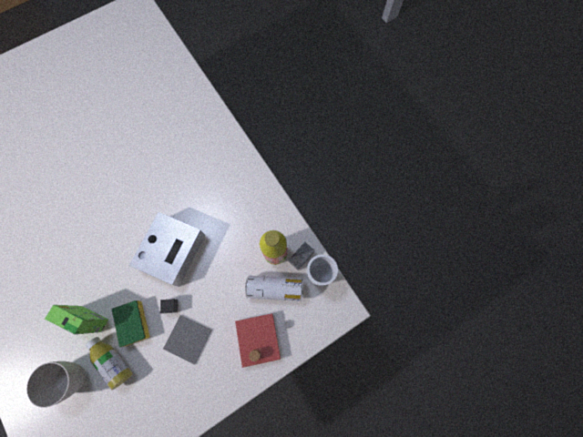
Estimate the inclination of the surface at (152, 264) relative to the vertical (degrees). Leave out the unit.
90
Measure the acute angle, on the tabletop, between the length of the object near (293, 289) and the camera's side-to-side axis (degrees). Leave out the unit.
3
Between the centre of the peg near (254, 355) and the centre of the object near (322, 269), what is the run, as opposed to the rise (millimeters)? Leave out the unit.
237
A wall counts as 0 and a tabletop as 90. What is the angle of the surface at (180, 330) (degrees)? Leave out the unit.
90
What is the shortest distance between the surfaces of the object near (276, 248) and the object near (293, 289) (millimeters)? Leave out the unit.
33
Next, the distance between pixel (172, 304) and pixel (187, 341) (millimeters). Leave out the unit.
94
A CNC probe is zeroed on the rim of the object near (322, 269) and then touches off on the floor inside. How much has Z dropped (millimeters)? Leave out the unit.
89
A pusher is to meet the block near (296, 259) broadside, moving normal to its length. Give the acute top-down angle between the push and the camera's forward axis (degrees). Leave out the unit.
48
